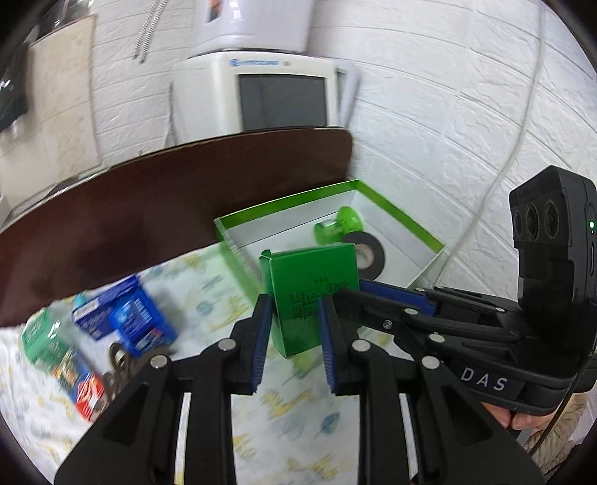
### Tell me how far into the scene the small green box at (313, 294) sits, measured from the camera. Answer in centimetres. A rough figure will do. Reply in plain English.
About 13 centimeters.

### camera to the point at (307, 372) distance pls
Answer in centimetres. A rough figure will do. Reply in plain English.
Close to 22 centimeters.

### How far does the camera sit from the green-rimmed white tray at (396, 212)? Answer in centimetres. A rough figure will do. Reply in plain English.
That's 37 centimeters.

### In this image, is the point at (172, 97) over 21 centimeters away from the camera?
yes

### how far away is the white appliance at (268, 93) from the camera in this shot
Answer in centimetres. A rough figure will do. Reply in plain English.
Close to 27 centimeters.

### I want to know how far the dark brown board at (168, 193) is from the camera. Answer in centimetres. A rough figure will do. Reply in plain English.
About 23 centimeters.

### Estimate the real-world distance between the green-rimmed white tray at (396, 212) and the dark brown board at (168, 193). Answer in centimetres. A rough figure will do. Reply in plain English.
My estimate is 35 centimeters.

